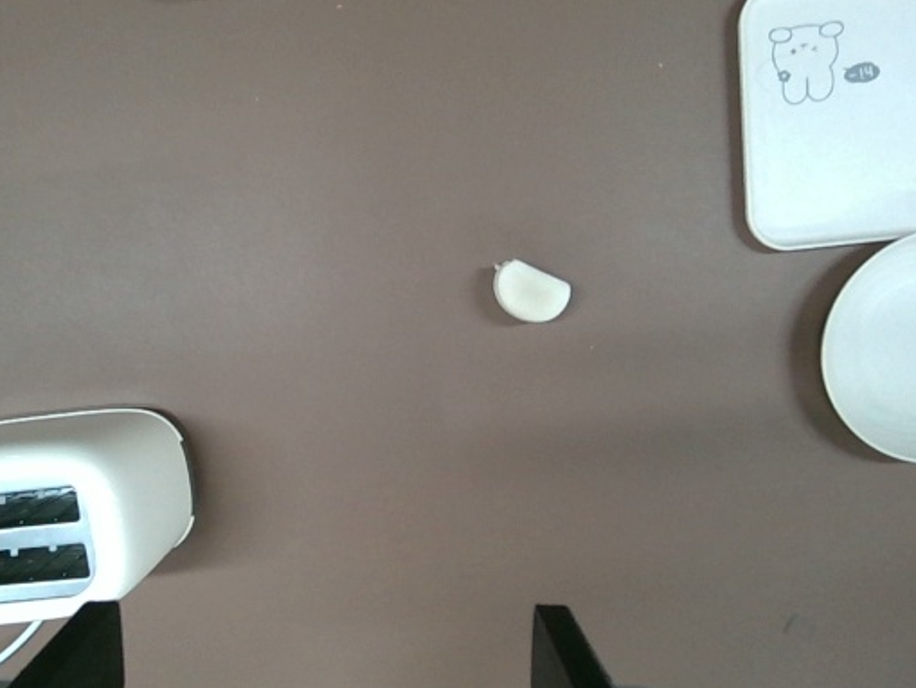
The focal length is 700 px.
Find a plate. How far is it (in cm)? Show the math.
Location: (882, 328)
Endpoints: (881, 251), (881, 451)
Apparent size = 451 - 251 = 200 px
Physical size: about 17.1 cm
Distance from the camera = focal length * physical size / apparent size = 700 * 17.1 / 200 = 59.9 cm
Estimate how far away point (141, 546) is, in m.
0.520
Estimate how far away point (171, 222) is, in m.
0.621
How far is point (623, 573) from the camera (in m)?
0.643
